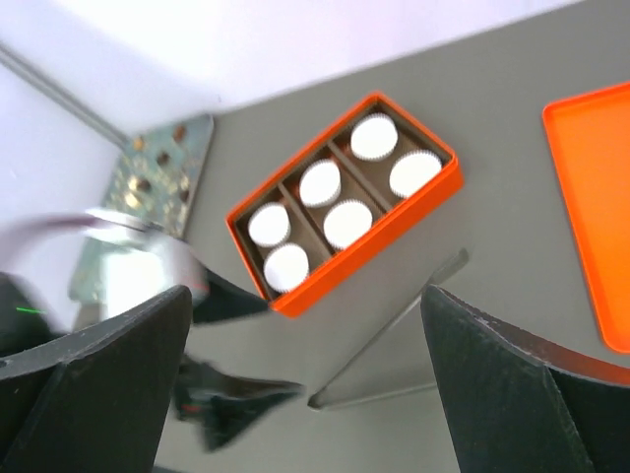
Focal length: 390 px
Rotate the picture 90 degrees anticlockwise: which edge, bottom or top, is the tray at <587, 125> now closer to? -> top
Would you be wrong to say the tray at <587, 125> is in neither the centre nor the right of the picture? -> yes
